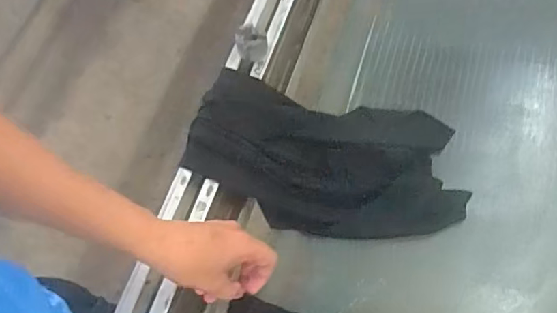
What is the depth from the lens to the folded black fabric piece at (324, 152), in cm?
62.5
